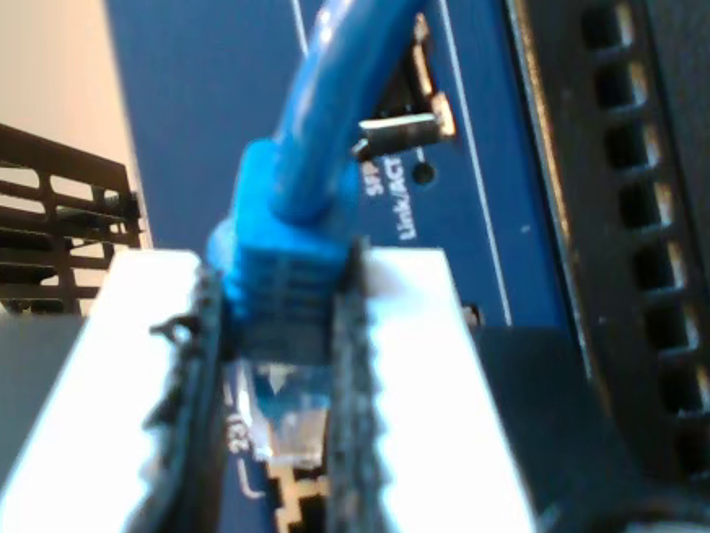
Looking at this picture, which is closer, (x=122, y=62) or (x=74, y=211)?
(x=122, y=62)

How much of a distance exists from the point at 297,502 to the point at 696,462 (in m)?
0.041

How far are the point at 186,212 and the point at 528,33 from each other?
4.2cm

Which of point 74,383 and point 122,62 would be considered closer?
point 74,383

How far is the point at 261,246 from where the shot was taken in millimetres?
88

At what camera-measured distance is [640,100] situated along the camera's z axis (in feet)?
0.306

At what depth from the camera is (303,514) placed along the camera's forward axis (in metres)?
0.108

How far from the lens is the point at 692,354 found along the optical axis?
0.300ft

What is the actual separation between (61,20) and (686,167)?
2.304m

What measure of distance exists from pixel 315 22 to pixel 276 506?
53 millimetres

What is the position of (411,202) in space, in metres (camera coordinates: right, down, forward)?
(0.006, -0.007, 0.107)

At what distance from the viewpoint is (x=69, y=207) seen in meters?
0.469

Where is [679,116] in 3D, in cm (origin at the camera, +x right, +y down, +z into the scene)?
(2.9, -1.4, 9.2)

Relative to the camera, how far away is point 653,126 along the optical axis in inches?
3.66

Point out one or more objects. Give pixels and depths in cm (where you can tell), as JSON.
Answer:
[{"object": "port", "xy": [297, 519], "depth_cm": 10.8}, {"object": "cable", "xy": [326, 110]}]

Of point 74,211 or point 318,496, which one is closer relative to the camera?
point 318,496

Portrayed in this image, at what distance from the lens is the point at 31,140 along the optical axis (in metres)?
0.443

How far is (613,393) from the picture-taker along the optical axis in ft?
0.305
